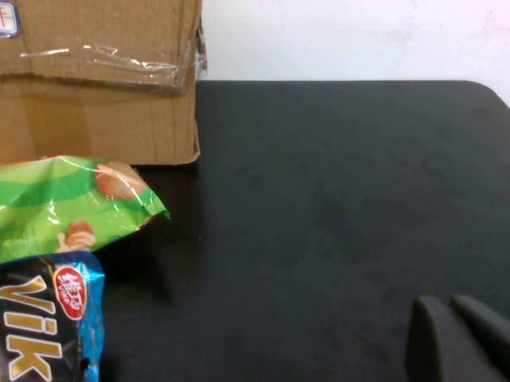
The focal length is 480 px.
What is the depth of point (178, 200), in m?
0.43
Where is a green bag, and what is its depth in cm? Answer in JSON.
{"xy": [64, 203], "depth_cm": 33.4}
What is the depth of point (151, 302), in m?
0.34
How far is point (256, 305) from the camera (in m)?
0.34
